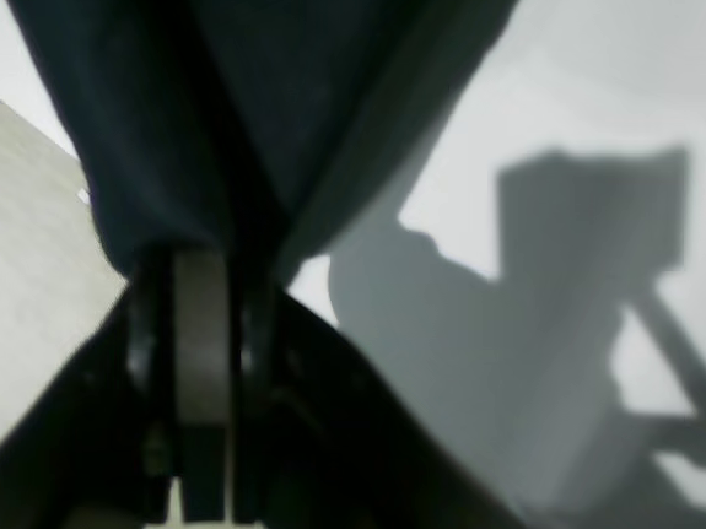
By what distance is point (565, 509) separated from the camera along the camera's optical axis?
0.778 ft

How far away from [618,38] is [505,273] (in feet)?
0.216

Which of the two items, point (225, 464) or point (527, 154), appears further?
point (527, 154)

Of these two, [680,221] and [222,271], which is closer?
[222,271]

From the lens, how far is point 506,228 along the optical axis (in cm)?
20.6

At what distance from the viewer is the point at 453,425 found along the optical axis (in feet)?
0.760

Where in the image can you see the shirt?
(262, 52)

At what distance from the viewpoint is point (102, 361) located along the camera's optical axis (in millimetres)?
83

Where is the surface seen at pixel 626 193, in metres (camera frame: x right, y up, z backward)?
(0.070, 0.018, -0.197)

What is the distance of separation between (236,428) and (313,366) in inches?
0.54

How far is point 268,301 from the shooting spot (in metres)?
0.092

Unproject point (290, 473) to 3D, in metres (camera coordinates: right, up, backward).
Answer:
(-0.008, -0.027, -0.085)

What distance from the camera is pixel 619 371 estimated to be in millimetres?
216

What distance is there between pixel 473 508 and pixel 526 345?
0.510ft

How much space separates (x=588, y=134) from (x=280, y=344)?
13.2cm

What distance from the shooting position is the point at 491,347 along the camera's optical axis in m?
0.220

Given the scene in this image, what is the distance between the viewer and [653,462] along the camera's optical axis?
22.5cm
